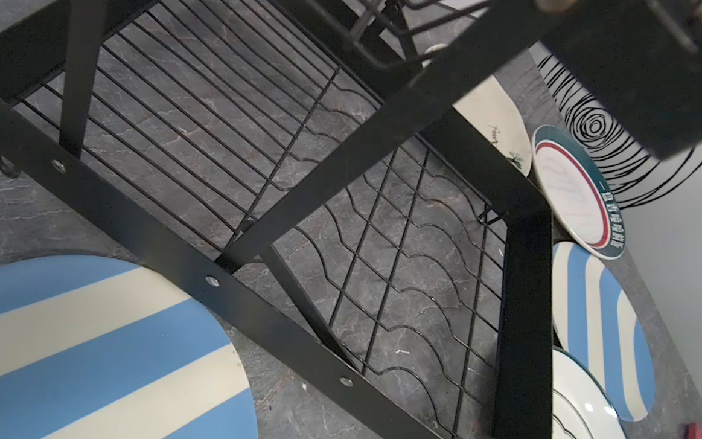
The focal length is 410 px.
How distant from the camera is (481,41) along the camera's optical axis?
0.101 meters

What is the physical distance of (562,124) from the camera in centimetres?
76.4

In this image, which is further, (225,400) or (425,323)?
(425,323)

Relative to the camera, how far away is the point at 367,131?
0.415 ft

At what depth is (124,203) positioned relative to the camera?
191 millimetres

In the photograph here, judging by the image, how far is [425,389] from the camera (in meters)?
0.330

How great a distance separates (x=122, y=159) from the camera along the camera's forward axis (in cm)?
26.3

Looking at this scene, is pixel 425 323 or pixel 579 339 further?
pixel 579 339

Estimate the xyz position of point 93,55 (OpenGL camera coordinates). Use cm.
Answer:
(-9.4, 5.6, -13.7)

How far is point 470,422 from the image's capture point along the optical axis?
335 mm

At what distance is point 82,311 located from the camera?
0.216 metres

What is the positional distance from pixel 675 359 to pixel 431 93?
717mm

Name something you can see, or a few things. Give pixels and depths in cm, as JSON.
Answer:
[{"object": "blue-striped plate", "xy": [16, 394], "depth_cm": 18.3}]

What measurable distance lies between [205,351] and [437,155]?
30.9cm

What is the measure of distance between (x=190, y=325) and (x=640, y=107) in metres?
0.238

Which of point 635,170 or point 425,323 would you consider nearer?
point 425,323

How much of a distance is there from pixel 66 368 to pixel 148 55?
0.730ft

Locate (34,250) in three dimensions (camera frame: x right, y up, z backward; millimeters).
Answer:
(-186, -17, -212)
